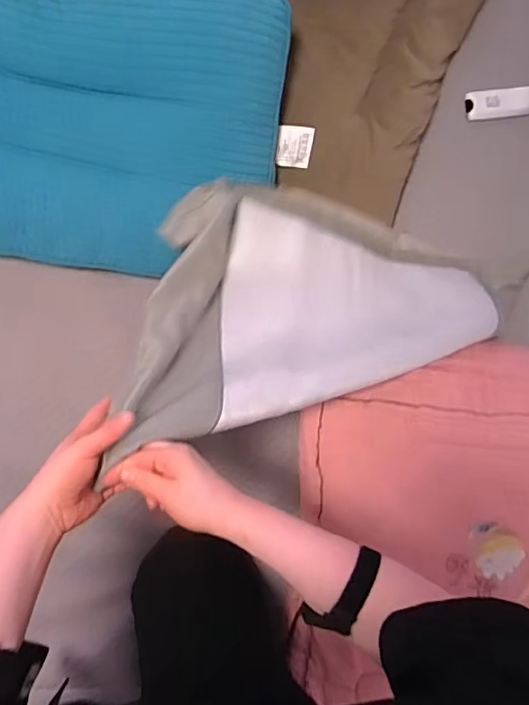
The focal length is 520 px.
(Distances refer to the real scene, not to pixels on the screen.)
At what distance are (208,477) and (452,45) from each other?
904 mm

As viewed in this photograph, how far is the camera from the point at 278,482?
0.893 metres

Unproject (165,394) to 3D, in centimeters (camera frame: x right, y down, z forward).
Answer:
(-11.4, 4.8, 59.8)

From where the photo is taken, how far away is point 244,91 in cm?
75.4

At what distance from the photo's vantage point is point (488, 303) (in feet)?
2.822

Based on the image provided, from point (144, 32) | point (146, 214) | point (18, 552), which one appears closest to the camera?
point (18, 552)

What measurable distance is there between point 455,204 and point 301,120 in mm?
360

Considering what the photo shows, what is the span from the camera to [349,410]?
30.08 inches

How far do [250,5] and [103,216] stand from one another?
0.360 metres

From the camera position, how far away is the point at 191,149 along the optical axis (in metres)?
0.780

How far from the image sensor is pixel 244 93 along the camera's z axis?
755 mm

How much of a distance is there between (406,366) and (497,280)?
30.7 cm

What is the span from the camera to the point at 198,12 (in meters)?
0.708

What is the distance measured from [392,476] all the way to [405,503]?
0.040 meters

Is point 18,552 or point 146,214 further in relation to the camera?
point 146,214

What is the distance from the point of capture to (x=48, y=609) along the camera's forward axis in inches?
32.35

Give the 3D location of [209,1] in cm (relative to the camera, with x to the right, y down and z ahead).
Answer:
(-7.6, -48.1, 70.5)

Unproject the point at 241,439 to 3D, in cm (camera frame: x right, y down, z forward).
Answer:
(-3.9, 14.8, 89.2)

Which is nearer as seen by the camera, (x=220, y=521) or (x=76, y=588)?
(x=220, y=521)

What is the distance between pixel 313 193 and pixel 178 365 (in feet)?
1.214

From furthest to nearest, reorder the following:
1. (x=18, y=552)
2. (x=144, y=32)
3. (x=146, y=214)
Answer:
(x=146, y=214)
(x=144, y=32)
(x=18, y=552)

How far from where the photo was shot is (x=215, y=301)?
2.404ft
